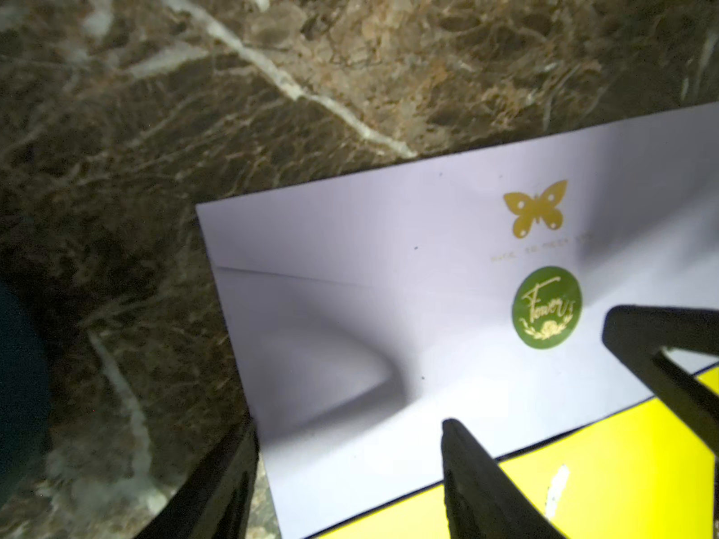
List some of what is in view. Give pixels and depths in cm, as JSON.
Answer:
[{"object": "green sticker", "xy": [546, 308], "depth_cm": 12.2}]

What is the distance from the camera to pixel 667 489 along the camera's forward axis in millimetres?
158

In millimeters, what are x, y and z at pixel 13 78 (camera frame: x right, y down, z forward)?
(-82, -42, 66)

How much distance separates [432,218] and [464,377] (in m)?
0.057

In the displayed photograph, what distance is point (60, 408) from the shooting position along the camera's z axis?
0.079m

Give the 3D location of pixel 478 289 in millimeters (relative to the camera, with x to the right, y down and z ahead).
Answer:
(42, 7, 112)

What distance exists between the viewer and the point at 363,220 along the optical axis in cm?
9.6

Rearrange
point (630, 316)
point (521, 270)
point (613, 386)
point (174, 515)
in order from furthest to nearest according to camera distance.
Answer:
1. point (613, 386)
2. point (521, 270)
3. point (630, 316)
4. point (174, 515)

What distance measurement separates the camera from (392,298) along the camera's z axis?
103mm

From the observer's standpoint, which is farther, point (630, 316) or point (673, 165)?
point (673, 165)

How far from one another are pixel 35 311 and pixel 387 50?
0.387 feet

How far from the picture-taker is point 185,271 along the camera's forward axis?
0.083 m

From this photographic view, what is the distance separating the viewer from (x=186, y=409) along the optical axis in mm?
89

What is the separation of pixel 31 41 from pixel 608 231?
190 mm

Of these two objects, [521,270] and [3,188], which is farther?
[521,270]

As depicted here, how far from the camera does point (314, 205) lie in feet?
0.297

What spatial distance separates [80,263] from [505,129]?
0.134 meters

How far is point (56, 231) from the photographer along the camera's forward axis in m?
0.073
